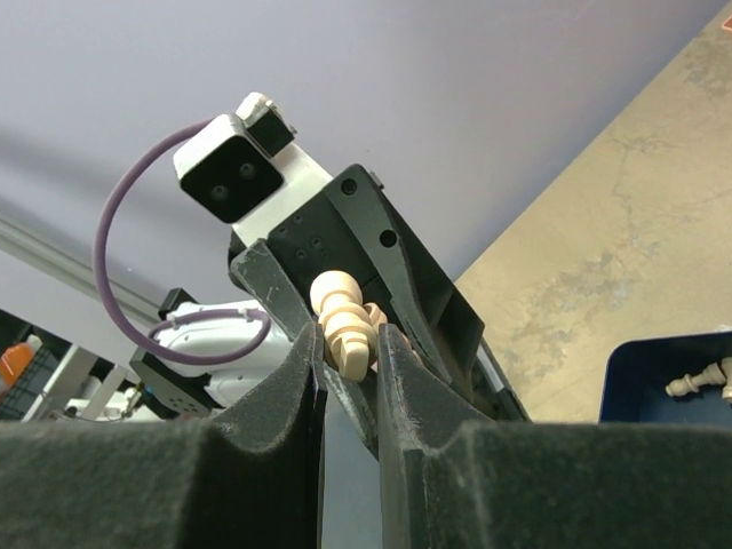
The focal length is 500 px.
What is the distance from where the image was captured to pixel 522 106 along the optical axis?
2.161ft

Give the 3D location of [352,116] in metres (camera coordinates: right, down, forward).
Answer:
(-0.017, -0.202, 0.638)

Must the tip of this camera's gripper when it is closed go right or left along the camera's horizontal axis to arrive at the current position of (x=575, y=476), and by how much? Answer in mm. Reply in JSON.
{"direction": "right", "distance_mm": 17}

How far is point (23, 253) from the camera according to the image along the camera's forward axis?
644 mm

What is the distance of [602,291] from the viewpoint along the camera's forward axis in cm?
51.8

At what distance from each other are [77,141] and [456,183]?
0.49m

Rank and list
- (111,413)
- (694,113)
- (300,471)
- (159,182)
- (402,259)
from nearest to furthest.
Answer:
(300,471), (402,259), (694,113), (159,182), (111,413)

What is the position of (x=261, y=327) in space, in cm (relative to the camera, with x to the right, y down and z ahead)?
(-9.0, 4.6, 42.5)

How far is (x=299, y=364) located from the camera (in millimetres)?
106

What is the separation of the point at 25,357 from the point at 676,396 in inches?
121.12

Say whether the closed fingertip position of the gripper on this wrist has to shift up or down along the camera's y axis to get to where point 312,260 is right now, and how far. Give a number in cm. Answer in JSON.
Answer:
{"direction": "up", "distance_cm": 2.5}

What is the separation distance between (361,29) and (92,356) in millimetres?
868

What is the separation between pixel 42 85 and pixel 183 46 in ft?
0.56

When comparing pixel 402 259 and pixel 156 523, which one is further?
pixel 402 259

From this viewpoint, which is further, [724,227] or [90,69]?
[90,69]

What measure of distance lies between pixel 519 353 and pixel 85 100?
590 millimetres

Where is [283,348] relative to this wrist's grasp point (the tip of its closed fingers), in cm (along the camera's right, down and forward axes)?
(-6.7, 4.6, 27.6)

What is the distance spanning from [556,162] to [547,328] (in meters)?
0.27

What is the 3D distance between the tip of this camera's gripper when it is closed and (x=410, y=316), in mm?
53

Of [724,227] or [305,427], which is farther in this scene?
[724,227]

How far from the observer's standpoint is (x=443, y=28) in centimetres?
60.4

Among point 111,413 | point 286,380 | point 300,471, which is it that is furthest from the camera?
point 111,413

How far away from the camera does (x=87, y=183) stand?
634mm

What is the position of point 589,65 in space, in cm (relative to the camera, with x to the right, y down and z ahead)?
(28.8, -26.9, 64.4)

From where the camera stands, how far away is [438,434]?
0.07 meters

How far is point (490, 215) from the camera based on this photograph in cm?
72.6

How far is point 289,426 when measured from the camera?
73 millimetres
